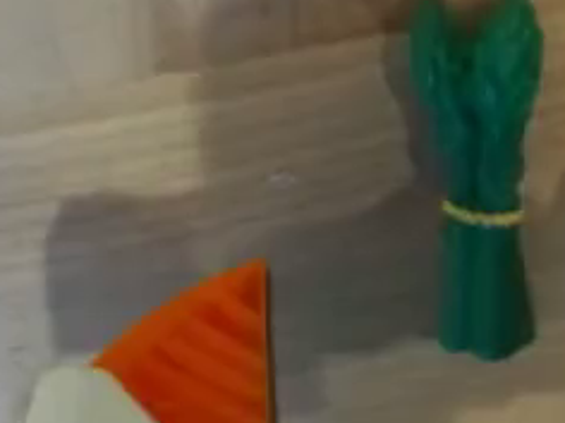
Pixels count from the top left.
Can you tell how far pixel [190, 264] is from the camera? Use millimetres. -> 241
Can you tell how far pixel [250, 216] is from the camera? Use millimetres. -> 240
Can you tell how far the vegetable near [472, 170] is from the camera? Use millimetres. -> 228
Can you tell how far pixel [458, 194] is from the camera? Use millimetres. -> 232
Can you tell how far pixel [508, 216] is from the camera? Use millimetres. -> 232
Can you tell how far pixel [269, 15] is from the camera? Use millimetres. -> 225
